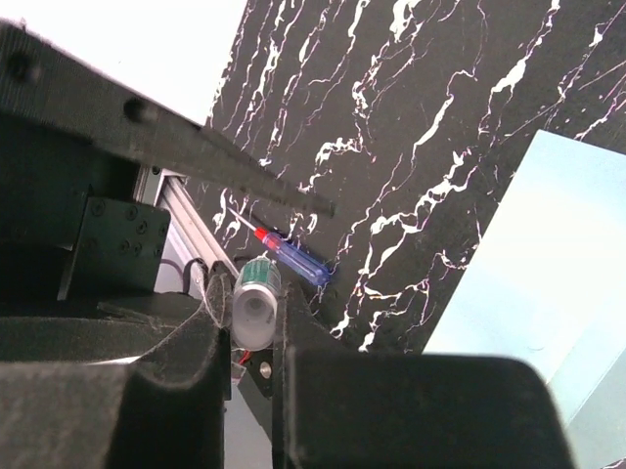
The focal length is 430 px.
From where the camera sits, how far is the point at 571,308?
0.295m

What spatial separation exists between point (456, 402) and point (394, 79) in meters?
0.403

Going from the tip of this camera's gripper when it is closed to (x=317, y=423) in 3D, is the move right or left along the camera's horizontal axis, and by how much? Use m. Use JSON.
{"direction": "right", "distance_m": 0.019}

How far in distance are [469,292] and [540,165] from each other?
0.354 ft

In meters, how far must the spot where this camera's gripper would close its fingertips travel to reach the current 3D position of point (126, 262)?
0.068

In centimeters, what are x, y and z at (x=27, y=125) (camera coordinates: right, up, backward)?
(-8.7, 3.3, -12.2)

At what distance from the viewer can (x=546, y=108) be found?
309 mm

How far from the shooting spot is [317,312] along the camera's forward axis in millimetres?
469

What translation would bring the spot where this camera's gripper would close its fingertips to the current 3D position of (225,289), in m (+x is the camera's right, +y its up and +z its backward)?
(-0.008, 0.003, 0.023)

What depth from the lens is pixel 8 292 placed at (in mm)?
138

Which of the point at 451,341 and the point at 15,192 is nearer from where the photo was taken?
the point at 15,192

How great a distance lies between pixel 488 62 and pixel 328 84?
172mm

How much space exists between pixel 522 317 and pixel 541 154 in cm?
11.7

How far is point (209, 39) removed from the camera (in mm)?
604

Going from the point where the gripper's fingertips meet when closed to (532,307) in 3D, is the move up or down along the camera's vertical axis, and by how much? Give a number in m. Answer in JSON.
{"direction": "down", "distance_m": 0.033}

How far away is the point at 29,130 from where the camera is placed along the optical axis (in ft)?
0.405

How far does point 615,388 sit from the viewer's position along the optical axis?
27.8 cm

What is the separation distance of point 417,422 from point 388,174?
383 millimetres

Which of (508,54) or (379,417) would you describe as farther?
(508,54)

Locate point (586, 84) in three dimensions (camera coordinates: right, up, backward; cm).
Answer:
(18.0, 9.9, -29.2)

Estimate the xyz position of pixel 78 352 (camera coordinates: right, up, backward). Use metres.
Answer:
(-0.074, -0.037, -0.128)

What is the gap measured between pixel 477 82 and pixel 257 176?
263mm

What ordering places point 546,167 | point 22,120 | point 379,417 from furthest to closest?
point 546,167
point 22,120
point 379,417

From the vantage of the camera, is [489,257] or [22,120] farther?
[489,257]

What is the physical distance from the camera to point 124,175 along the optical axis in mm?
171

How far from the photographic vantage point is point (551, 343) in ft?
0.997

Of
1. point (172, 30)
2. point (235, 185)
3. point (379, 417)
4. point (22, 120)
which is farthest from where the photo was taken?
point (172, 30)
